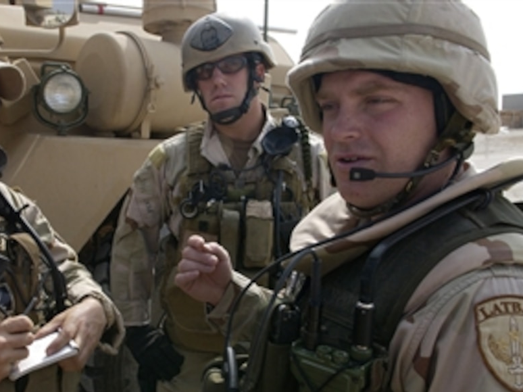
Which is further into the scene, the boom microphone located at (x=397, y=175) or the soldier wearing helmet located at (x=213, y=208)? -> soldier wearing helmet
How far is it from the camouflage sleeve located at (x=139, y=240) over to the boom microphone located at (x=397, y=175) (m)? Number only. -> 1.07
